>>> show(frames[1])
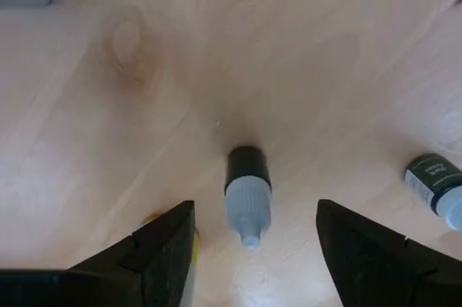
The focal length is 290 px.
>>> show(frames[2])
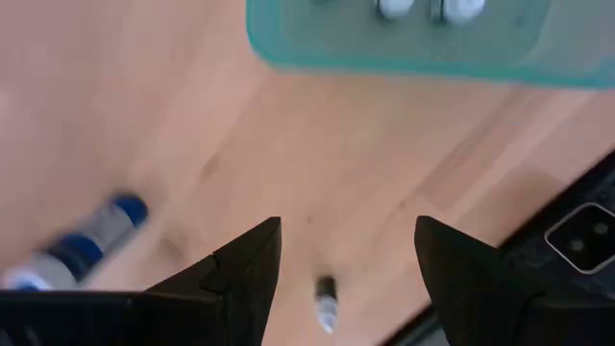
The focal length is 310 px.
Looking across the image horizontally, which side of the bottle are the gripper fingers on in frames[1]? left
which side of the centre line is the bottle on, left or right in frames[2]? left
